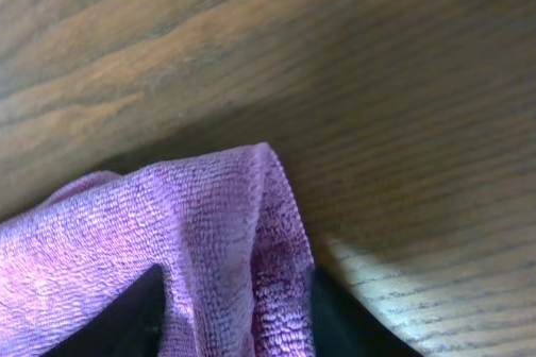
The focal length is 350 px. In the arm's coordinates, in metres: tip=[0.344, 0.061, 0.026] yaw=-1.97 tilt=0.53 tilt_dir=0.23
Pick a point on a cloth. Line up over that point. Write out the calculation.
Cloth: pixel (197, 215)
Spot straight below the gripper: (234, 290)
Offset right in the picture ≈ -0.010 m
Offset up in the picture ≈ 0.021 m
Picture right, in the arm's axes = (cos(yaw), sin(yaw)) = (cos(-1.97), sin(-1.97)) = (-0.389, -0.921)
Picture up, in the arm's axes = (-sin(yaw), cos(yaw)) = (0.921, -0.389)
Move = offset right × picture right + offset up × picture up = -0.010 × (-0.389, -0.921) + 0.021 × (0.921, -0.389) = (0.023, 0.001) m
Target = tip + move = (0.344, 0.061) + (0.023, 0.001) = (0.367, 0.062) m
Length of the move = √(0.023² + 0.001²) = 0.023 m
Lined up before moving (within 0.02 m)? 0.023 ≥ 0.02, so no
